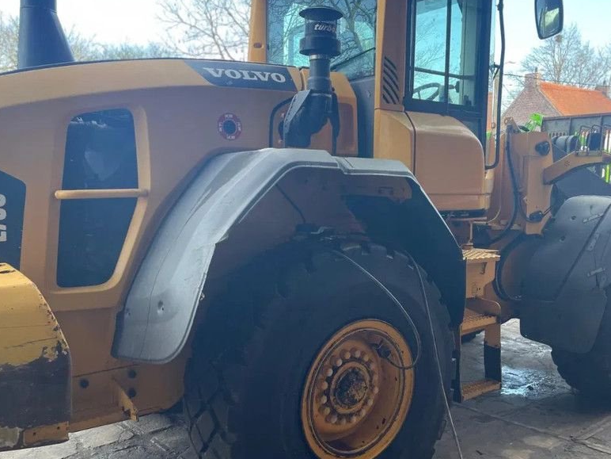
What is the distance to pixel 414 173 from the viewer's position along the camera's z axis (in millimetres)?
3492

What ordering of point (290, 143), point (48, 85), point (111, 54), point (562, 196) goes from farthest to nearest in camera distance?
point (111, 54), point (562, 196), point (290, 143), point (48, 85)

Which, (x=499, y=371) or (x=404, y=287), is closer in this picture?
(x=404, y=287)

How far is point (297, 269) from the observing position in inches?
107

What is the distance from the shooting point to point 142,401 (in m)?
2.80

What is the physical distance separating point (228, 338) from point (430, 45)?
2.13 m

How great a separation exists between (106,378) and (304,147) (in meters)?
1.36

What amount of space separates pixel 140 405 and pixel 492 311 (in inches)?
89.8

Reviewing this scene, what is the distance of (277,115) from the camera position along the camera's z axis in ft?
10.4

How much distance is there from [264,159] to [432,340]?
1.22 meters

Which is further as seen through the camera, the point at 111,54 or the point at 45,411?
the point at 111,54

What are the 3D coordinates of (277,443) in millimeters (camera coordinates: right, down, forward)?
(-112, 860, 2610)

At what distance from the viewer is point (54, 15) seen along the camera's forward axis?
352cm

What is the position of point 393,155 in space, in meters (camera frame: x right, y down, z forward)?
(0.47, -0.39, 3.42)

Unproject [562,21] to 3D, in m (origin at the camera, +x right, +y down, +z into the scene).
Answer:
(1.62, -1.30, 4.00)

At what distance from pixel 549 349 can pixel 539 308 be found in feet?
6.74

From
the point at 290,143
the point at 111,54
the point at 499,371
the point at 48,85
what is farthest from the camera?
the point at 111,54

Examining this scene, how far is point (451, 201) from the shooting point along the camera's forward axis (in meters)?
3.75

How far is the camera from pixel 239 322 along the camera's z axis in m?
2.65

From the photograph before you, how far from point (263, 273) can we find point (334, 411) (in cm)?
72

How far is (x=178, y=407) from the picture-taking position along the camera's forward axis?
10.5 ft

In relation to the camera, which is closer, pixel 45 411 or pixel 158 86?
pixel 45 411

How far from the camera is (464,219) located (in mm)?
3985
